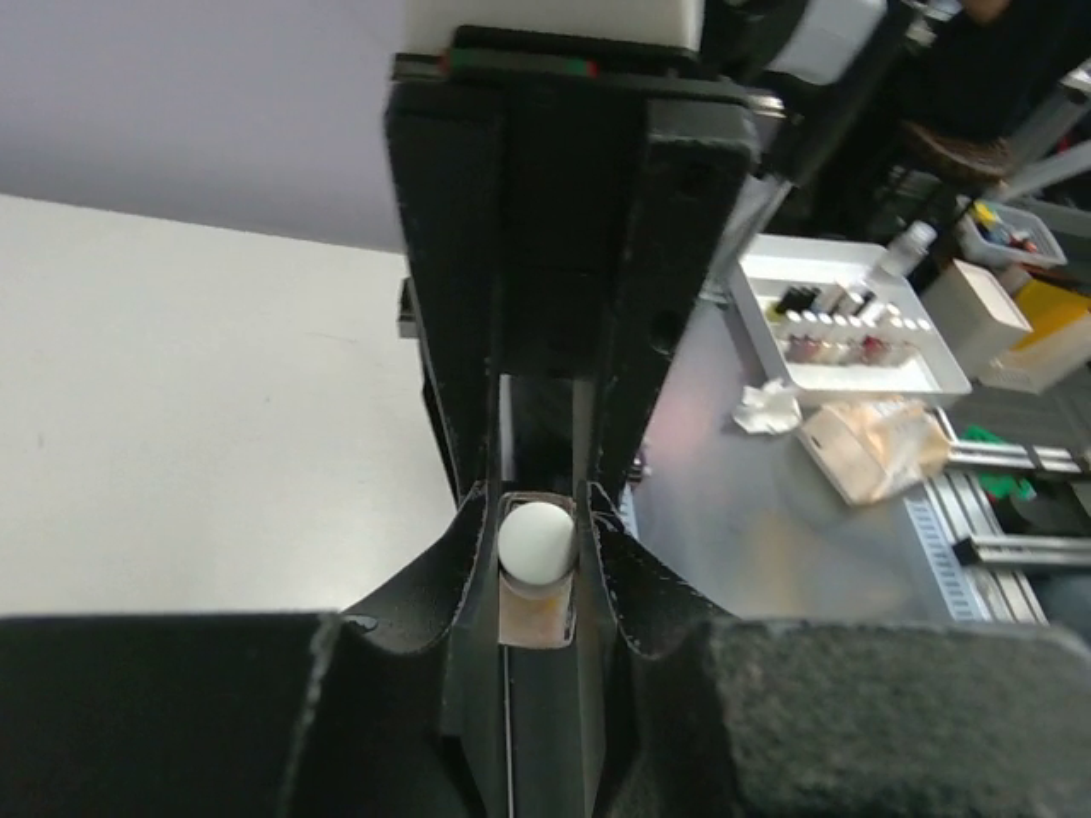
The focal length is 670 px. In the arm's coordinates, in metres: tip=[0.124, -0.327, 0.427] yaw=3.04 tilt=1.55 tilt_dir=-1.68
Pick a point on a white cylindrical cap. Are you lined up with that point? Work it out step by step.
White cylindrical cap: pixel (536, 546)
Spot straight below the gripper: (386, 795)
Error right in the image ≈ -0.004 m
Error up in the image ≈ -0.019 m, ignoring height (the point only appears above the landing spot because of the viewpoint)
Image right, in the arm's axes = (cos(yaw), sin(yaw)) = (cos(3.04), sin(3.04)) = (-0.995, 0.101)
Image up, in the arm's axes = (-sin(yaw), cos(yaw)) = (-0.101, -0.995)
Move = error right × image right + error up × image up = -0.004 × (-0.995, 0.101) + (-0.019) × (-0.101, -0.995) = (0.006, 0.019) m
Target = tip + move = (0.124, -0.327) + (0.006, 0.019) = (0.130, -0.308) m
Length of the move = √(0.006² + 0.019²) = 0.01992 m
Lined up (within 0.02 m)? 0.01992 < 0.02, so yes
